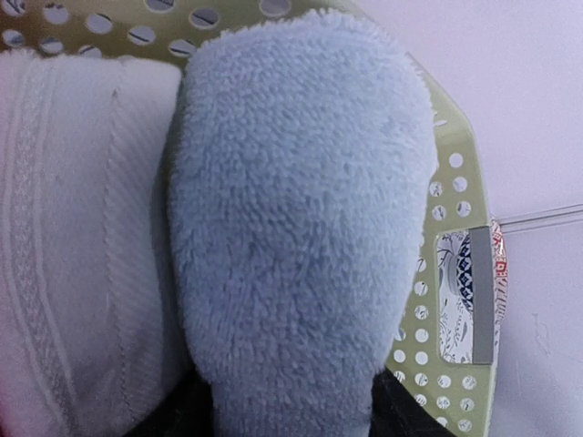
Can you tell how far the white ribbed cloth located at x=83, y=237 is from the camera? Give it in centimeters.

5

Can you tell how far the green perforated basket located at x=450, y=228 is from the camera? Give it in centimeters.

16

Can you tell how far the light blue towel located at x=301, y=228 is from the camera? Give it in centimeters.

6

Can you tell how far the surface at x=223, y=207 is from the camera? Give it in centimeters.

6

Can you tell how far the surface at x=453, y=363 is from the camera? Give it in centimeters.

15

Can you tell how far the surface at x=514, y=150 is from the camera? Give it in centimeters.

28

